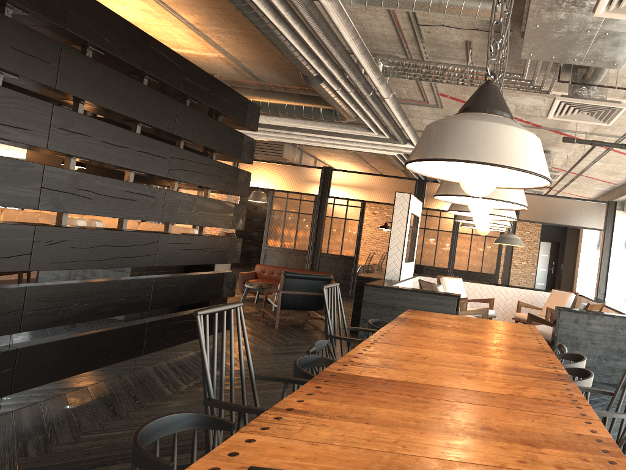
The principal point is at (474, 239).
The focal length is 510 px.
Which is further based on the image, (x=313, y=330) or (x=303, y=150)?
(x=303, y=150)

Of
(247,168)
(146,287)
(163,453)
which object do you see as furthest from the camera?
(247,168)

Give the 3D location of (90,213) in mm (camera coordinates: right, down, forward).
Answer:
(-2729, -187, 3617)

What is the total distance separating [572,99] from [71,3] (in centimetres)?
354

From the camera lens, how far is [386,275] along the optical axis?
7.41m

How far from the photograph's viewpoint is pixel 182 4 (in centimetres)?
420

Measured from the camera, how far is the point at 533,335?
12.9 feet

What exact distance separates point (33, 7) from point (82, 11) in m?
0.36

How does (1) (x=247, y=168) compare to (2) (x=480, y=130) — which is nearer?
(2) (x=480, y=130)

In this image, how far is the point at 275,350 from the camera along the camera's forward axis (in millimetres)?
5706

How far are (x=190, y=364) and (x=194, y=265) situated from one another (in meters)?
0.98

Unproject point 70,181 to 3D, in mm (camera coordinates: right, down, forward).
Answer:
(-2710, -393, 3412)

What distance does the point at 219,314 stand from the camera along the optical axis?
561 centimetres

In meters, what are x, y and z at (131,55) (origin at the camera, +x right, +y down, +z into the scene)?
(-2.58, -1.38, 3.81)

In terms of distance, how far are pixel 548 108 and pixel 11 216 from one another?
16.2ft

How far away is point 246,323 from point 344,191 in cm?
408

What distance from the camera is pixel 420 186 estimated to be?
10478mm

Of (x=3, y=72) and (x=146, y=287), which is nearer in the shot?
(x=3, y=72)

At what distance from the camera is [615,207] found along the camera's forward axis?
1038 cm

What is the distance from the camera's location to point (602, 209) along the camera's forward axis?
10385 millimetres

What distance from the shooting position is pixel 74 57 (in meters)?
3.32

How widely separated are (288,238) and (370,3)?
922cm

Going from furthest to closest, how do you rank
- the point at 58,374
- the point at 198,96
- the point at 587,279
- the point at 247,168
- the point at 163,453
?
the point at 587,279 → the point at 247,168 → the point at 198,96 → the point at 58,374 → the point at 163,453
